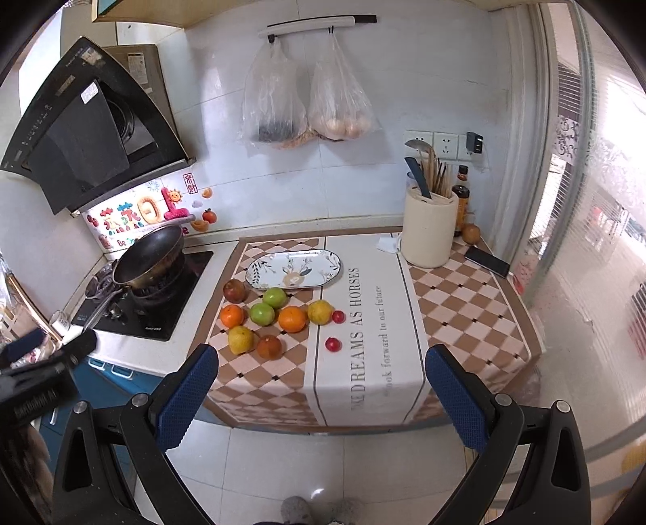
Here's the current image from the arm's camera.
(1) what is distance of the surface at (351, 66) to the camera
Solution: I'd say 51.2 cm.
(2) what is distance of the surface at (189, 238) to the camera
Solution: I'd say 94.5 cm.
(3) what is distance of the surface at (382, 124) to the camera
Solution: I'd say 63.2 cm.
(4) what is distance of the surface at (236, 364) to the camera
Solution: I'd say 53.6 cm.
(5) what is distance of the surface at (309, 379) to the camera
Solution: I'd say 49.3 cm.
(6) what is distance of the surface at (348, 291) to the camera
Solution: I'd say 66.5 cm.
